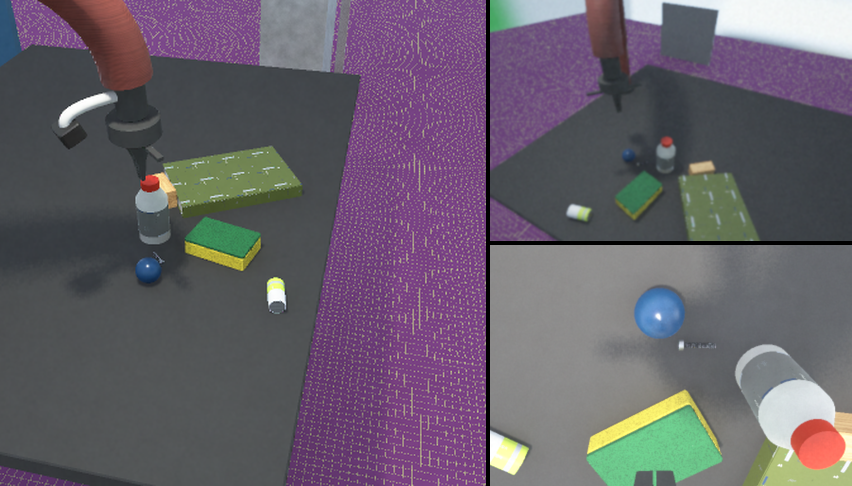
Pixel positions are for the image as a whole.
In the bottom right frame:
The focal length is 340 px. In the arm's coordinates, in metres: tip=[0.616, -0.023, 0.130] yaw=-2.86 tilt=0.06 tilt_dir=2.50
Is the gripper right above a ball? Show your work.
Ball: at (659, 313)
Where the gripper would land: (645, 321)
Offset right in the picture ~ 0.011 m
Offset up in the picture ~ 0.006 m
Picture right, in the arm's axes = (cos(yaw), sin(yaw)) = (cos(-2.86), sin(-2.86)) = (-0.961, -0.278)
Picture up, in the arm's axes = (-sin(yaw), cos(yaw)) = (0.278, -0.961)
Move = offset right * picture right + offset up * picture up = 0.011 * (-0.961, -0.278) + 0.006 * (0.278, -0.961) = (-0.009, -0.009) m
Target = tip + move = (0.616, -0.023) + (-0.009, -0.009) = (0.607, -0.032) m
Distance to move = sqrt((-0.009)**2 + (-0.009)**2) = 0.013 m
Lined up (within 0.02 m)? 0.013 < 0.02, so yes
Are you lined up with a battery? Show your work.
Battery: at (496, 450)
Where the gripper would land: (645, 321)
Offset right in the picture ~ -0.135 m
Offset up in the picture ~ -0.124 m
Picture right, in the arm's axes = (cos(yaw), sin(yaw)) = (cos(-2.86), sin(-2.86)) = (-0.961, -0.278)
Picture up, in the arm's axes = (-sin(yaw), cos(yaw)) = (0.278, -0.961)
Move = offset right * picture right + offset up * picture up = -0.135 * (-0.961, -0.278) + (-0.124) * (0.278, -0.961) = (0.095, 0.157) m
Target = tip + move = (0.616, -0.023) + (0.095, 0.157) = (0.711, 0.134) m
Distance to move = sqrt(0.095**2 + 0.157**2) = 0.184 m
Lined up (within 0.02 m)? 0.184 >= 0.02, so no
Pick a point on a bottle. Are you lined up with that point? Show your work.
Bottle: at (790, 406)
Where the gripper would land: (645, 321)
Offset right in the picture ~ 0.097 m
Offset up in the picture ~ -0.046 m
Picture right, in the arm's axes = (cos(yaw), sin(yaw)) = (cos(-2.86), sin(-2.86)) = (-0.961, -0.278)
Picture up, in the arm's axes = (-sin(yaw), cos(yaw)) = (0.278, -0.961)
Move = offset right * picture right + offset up * picture up = 0.097 * (-0.961, -0.278) + (-0.046) * (0.278, -0.961) = (-0.106, 0.017) m
Target = tip + move = (0.616, -0.023) + (-0.106, 0.017) = (0.510, -0.006) m
Distance to move = sqrt((-0.106)**2 + 0.017**2) = 0.107 m
Lined up (within 0.02 m)? 0.107 >= 0.02, so no
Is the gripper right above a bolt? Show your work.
Bolt: at (694, 345)
Where the gripper would land: (645, 321)
Offset right in the picture ~ 0.043 m
Offset up in the picture ~ -0.033 m
Picture right, in the arm's axes = (cos(yaw), sin(yaw)) = (cos(-2.86), sin(-2.86)) = (-0.961, -0.278)
Picture up, in the arm's axes = (-sin(yaw), cos(yaw)) = (0.278, -0.961)
Move = offset right * picture right + offset up * picture up = 0.043 * (-0.961, -0.278) + (-0.033) * (0.278, -0.961) = (-0.050, 0.020) m
Target = tip + move = (0.616, -0.023) + (-0.050, 0.020) = (0.566, -0.003) m
Distance to move = sqrt((-0.050)**2 + 0.020**2) = 0.054 m
Lined up (within 0.02 m)? 0.054 >= 0.02, so no
